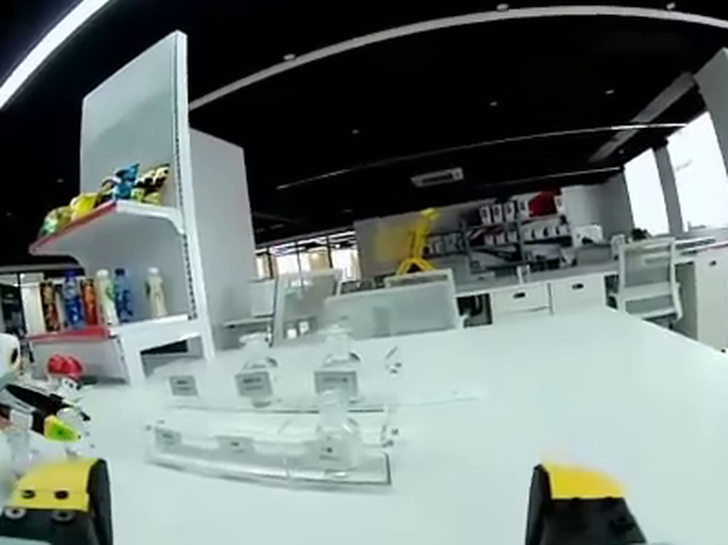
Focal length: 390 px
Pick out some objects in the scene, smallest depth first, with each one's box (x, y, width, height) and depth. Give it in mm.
clear glass bottle: [4, 425, 32, 54], 329 mm
clear glass bottle: [316, 390, 47, 86], 362 mm
clear glass bottle: [321, 324, 40, 46], 431 mm
clear glass bottle: [235, 334, 44, 74], 454 mm
white display shelf: [29, 201, 155, 58], 1110 mm
white chair: [323, 281, 139, 58], 1240 mm
white chair: [272, 270, 67, 76], 1745 mm
white drawer cabinet: [547, 275, 59, 39], 2080 mm
white drawer cabinet: [491, 284, 58, 31], 2190 mm

